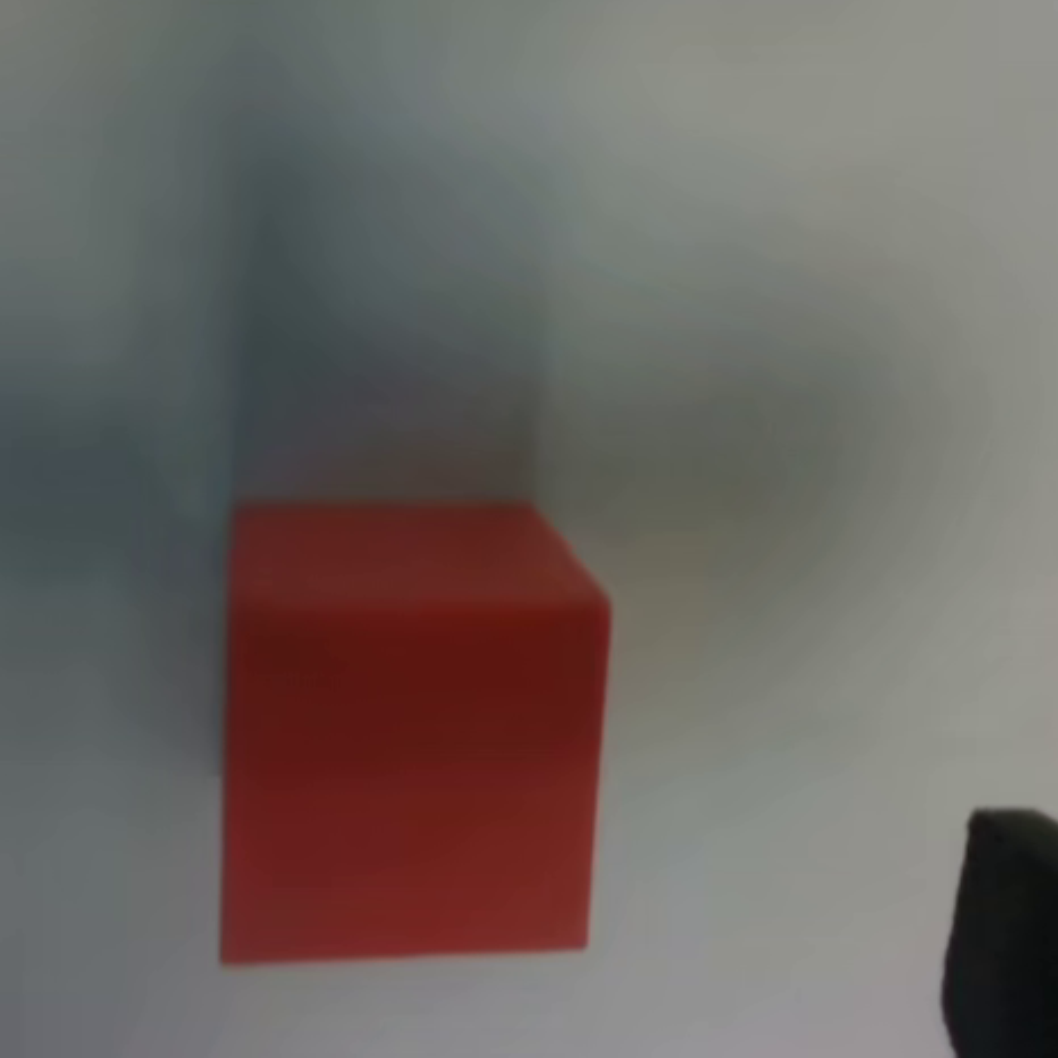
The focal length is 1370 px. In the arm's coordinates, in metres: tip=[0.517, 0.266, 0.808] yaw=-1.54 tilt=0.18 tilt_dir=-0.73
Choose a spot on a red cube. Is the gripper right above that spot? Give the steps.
Red cube: pixel (407, 729)
Going straight down, the gripper lands at: (440, 765)
Error right in the picture ≈ -0.003 m
Error up in the picture ≈ 0.004 m
Picture right, in the arm's axes = (cos(yaw), sin(yaw)) = (cos(-1.54), sin(-1.54)) = (0.031, -1.000)
Picture up, in the arm's axes = (-sin(yaw), cos(yaw)) = (1.000, 0.031)
Move = error right × picture right + error up × picture up = -0.003 × (0.031, -1.000) + 0.004 × (1.000, 0.031) = (0.004, 0.003) m
New position = tip + move = (0.517, 0.266) + (0.004, 0.003) = (0.521, 0.269) m
Distance to move = √(0.004² + 0.003²) = 0.005 m
Lined up (within 0.02 m)? 0.005 < 0.02, so yes
